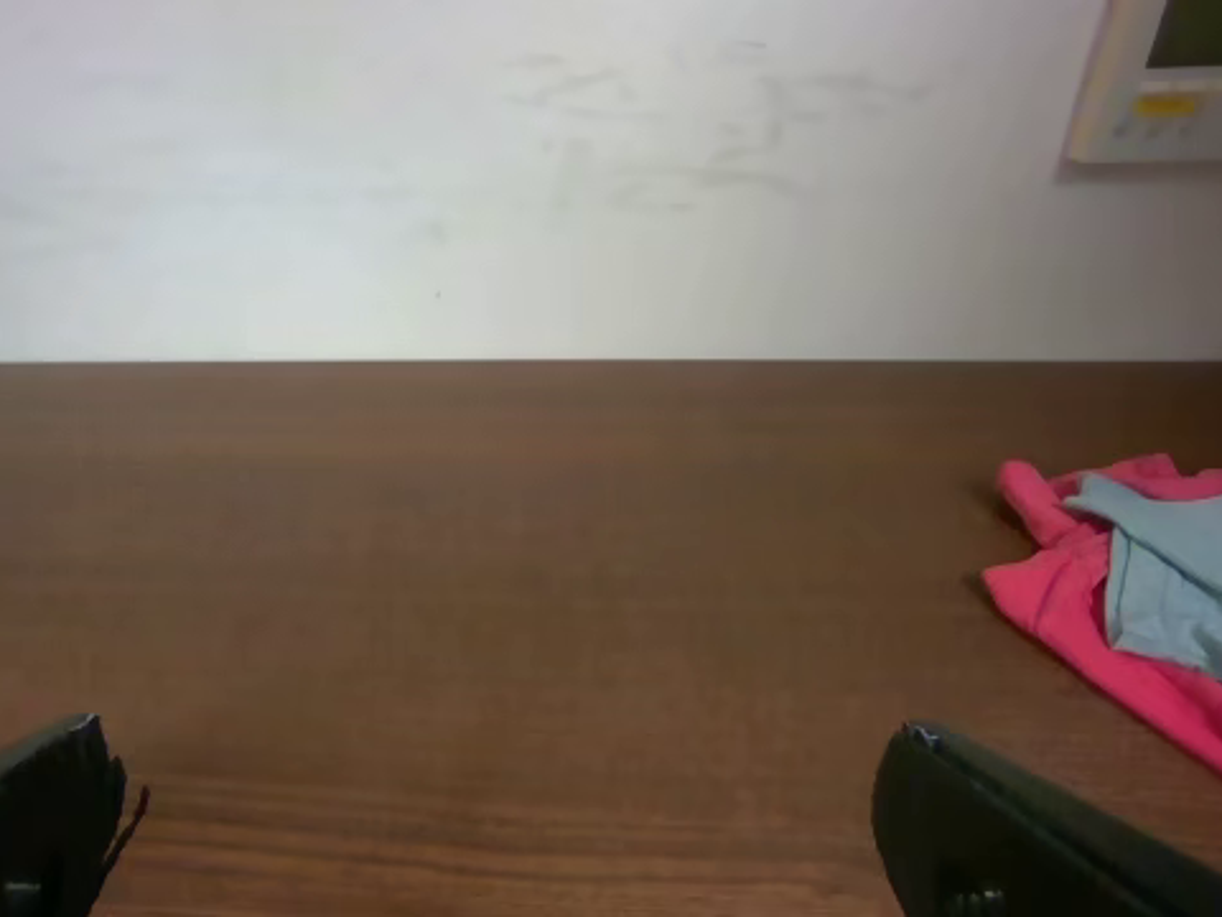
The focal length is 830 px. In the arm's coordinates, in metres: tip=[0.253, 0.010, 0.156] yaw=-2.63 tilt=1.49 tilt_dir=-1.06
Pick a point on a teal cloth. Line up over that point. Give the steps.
Teal cloth: pixel (1210, 576)
Where the gripper would land: below the picture
Offset right in the picture ≈ 0.300 m
Offset up in the picture ≈ 0.215 m
Picture right, in the arm's axes = (cos(yaw), sin(yaw)) = (cos(-2.63), sin(-2.63)) = (-0.872, -0.490)
Picture up, in the arm's axes = (-sin(yaw), cos(yaw)) = (0.490, -0.872)
Move = offset right · picture right + offset up · picture up = 0.300 · (-0.872, -0.490) + 0.215 · (0.490, -0.872) = (-0.156, -0.334) m
Goal = tip + move = (0.253, 0.010) + (-0.156, -0.334) = (0.097, -0.324) m
Distance to move = √((-0.156)² + (-0.334)²) = 0.369 m
Lined up to begin with (within 0.02 m)? 0.369 ≥ 0.02, so no
